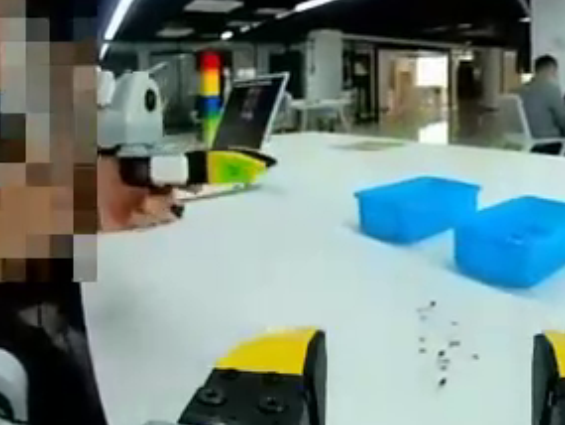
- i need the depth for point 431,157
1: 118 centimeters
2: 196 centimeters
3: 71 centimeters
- 1
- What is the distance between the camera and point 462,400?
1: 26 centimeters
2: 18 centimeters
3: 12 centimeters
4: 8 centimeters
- 1
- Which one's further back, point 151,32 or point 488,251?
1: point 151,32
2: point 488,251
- 1
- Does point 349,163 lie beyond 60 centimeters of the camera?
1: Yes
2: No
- 1
